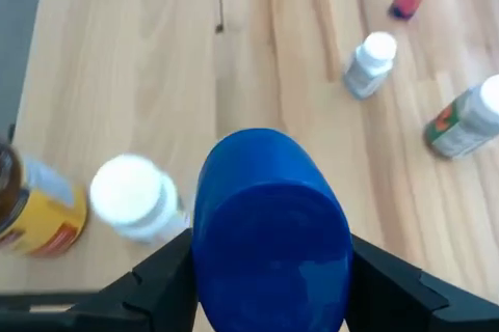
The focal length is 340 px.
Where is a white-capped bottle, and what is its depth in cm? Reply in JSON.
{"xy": [370, 66], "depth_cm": 43.1}
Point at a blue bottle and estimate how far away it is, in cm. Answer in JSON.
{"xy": [271, 245], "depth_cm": 7.9}
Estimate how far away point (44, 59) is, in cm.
34.9
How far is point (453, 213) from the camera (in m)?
0.44
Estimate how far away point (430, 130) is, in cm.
45.2
